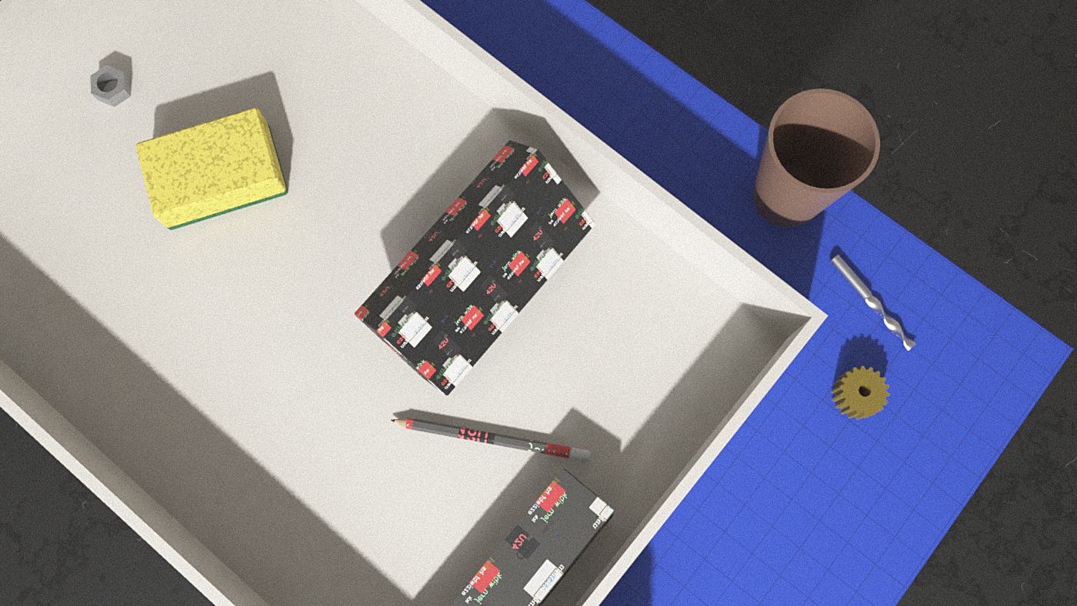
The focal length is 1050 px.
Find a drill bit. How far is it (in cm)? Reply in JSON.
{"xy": [869, 298], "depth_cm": 77.8}
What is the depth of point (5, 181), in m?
0.81
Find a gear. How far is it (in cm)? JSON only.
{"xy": [867, 388], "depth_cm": 75.2}
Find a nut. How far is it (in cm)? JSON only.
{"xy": [105, 78], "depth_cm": 81.8}
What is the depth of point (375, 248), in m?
0.79
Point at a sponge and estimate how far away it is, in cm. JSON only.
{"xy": [211, 169], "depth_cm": 77.2}
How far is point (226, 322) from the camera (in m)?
0.78
